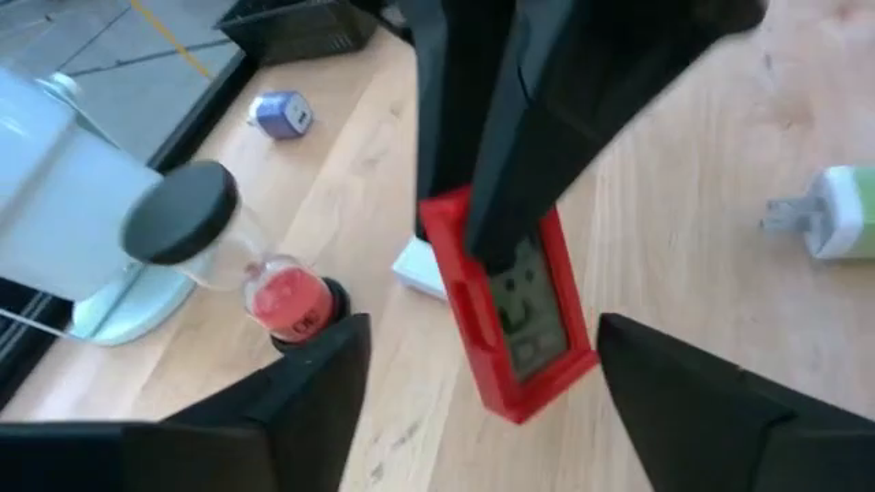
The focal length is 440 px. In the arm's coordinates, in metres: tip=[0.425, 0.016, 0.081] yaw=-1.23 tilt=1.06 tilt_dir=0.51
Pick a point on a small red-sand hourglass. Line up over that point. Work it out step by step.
Small red-sand hourglass: at (193, 231)
Going straight down, the gripper lands at: (481, 327)
Gap right in the image ≈ -0.094 m
Gap up in the image ≈ 0.045 m
Image right, in the arm's axes = (cos(yaw), sin(yaw)) = (cos(-1.23), sin(-1.23)) = (0.334, -0.942)
Image up, in the arm's axes = (-sin(yaw), cos(yaw)) = (0.942, 0.334)
Move = gap right · image right + gap up · image up = -0.094 · (0.334, -0.942) + 0.045 · (0.942, 0.334) = (0.011, 0.104) m
Target = tip + move = (0.425, 0.016) + (0.011, 0.104) = (0.436, 0.120) m
Distance to move = √(0.011² + 0.104²) = 0.105 m
Lined up before moving (within 0.02 m)? 0.105 ≥ 0.02, so no
